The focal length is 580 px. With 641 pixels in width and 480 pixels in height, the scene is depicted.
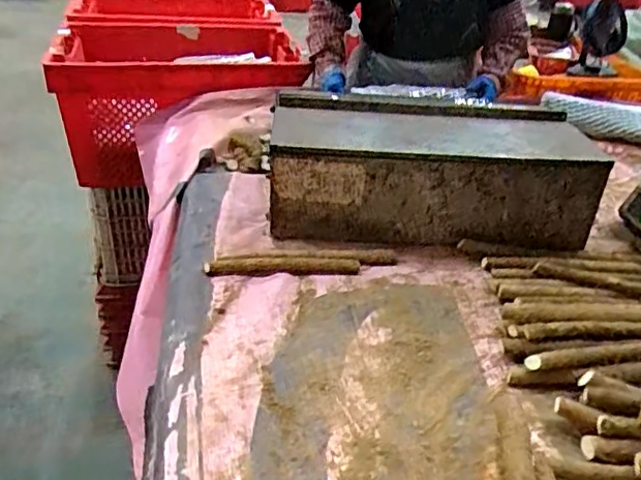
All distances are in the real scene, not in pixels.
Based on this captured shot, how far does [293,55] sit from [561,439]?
40.01 inches

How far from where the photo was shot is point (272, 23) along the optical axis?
5.048 feet

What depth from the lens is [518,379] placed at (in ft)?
2.255

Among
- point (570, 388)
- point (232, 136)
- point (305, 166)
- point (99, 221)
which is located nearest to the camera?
point (570, 388)

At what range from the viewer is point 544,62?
1.462m

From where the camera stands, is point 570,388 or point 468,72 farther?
point 468,72

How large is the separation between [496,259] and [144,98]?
875 mm

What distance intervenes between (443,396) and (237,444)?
24.3 cm

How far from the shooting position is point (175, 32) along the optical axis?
144.5 centimetres

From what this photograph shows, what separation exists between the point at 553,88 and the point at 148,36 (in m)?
0.999

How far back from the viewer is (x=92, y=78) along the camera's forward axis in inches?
49.07

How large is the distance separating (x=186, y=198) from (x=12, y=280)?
4.202ft

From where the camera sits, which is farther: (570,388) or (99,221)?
(99,221)

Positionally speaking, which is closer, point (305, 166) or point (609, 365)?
point (609, 365)

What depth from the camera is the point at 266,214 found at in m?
0.946

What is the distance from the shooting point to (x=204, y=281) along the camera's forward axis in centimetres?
80.6

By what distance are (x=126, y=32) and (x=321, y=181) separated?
2.726 ft

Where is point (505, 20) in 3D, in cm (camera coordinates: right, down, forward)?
(39.8, -47.4, 124.5)

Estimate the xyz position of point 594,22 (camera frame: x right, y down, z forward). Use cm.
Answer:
(67.3, -53.4, 141.6)

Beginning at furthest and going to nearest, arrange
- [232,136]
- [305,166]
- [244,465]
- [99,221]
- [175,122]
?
[99,221] → [175,122] → [232,136] → [305,166] → [244,465]

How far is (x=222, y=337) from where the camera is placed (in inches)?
28.07

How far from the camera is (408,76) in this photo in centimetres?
139.4

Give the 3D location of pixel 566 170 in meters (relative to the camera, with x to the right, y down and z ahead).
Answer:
(0.356, -0.101, 0.837)
